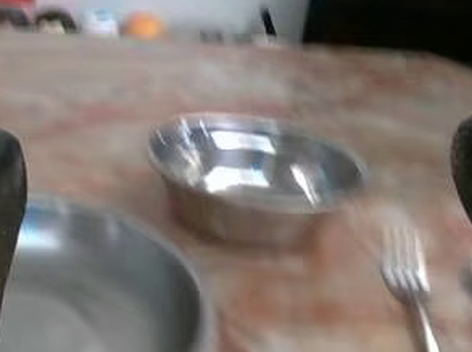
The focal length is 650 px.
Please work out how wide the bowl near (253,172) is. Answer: 12 cm
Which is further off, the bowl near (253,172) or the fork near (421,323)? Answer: the bowl
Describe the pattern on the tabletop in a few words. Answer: mottled, marble-like pattern
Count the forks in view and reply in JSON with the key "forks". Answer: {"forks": 1}
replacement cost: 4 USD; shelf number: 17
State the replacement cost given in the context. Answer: 4 USD
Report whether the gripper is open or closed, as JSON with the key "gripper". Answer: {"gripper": "open"}
